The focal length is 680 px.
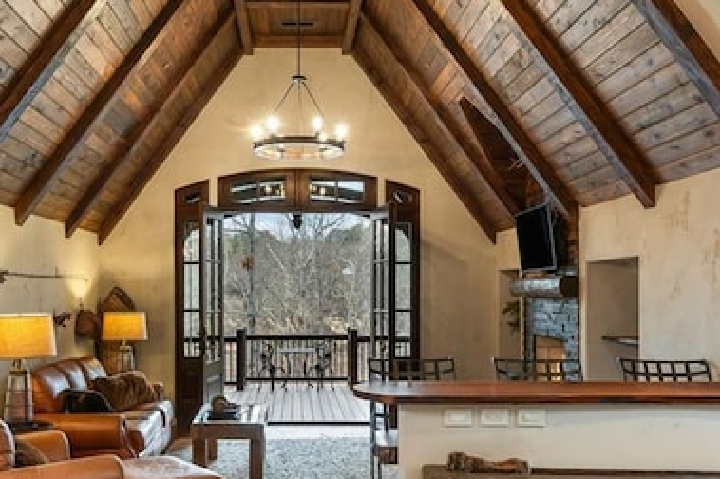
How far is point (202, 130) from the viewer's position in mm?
7722

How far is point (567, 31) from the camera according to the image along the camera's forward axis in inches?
163

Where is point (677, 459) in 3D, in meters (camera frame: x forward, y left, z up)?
(3.10, -1.40, -0.98)

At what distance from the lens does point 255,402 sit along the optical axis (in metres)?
9.11

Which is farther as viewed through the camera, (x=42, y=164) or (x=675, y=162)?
(x=42, y=164)

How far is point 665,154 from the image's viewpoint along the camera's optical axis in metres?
4.44

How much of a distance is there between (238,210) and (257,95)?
1300mm

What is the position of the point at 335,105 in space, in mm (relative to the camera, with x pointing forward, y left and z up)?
(7846, 298, 1501)

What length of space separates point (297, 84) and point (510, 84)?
10.4 feet

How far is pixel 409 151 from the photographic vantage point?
26.2ft

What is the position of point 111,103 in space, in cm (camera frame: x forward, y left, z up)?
(519, 192, 104)

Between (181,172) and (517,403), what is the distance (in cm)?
564

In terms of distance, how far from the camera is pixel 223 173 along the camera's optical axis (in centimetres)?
775

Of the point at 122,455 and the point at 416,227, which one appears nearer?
the point at 122,455

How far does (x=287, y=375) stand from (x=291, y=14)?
242 inches

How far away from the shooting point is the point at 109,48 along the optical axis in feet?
15.8

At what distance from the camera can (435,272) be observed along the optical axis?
8.04 meters

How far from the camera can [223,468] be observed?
18.1 feet

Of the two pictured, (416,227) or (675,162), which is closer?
(675,162)

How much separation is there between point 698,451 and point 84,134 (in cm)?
453

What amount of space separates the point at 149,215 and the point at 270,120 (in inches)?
118

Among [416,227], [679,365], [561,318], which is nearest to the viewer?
[679,365]

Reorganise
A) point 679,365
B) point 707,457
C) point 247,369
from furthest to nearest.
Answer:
point 247,369 > point 679,365 > point 707,457
